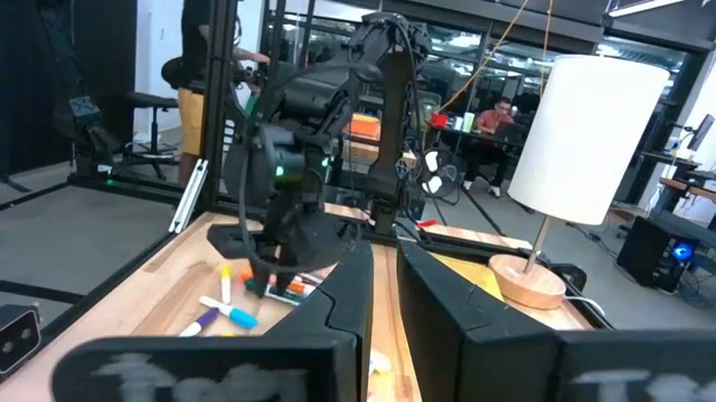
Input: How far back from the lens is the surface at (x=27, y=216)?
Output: It's 2.30 m away.
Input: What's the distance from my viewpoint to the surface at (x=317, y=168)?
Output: The depth is 0.41 m.
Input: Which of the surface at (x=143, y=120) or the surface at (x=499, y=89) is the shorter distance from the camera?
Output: The surface at (x=143, y=120) is nearer the lens.
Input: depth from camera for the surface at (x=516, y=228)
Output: Maybe 3.59 m.
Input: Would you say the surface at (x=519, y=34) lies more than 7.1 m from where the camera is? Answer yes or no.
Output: No
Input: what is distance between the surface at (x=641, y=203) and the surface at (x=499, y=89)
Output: About 2.44 m, straight-line.
